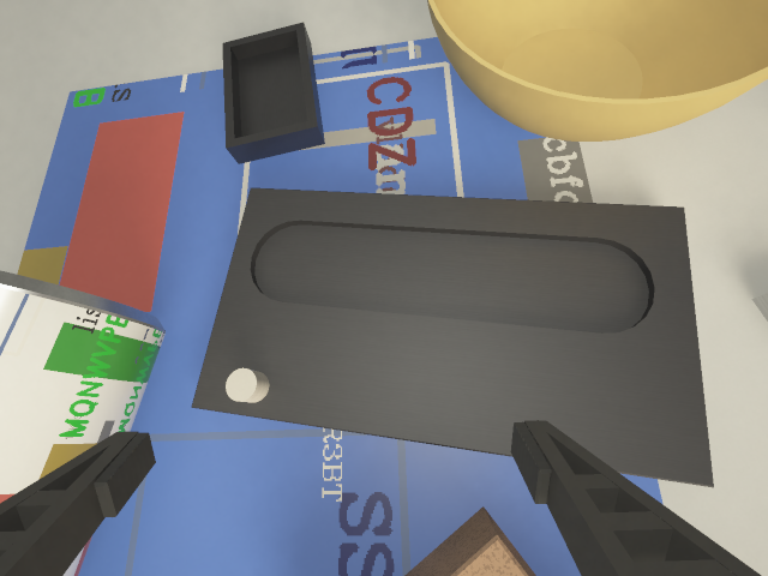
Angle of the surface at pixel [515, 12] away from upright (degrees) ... 42
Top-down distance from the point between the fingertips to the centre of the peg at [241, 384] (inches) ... 2.0
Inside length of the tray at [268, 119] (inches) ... 2.4
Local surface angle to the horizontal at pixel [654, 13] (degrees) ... 48
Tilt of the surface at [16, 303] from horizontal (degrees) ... 38
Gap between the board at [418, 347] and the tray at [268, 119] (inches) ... 0.9
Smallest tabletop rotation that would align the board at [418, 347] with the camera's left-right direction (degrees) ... 8
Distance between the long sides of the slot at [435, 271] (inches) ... 1.5
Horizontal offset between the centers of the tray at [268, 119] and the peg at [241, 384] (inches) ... 5.9
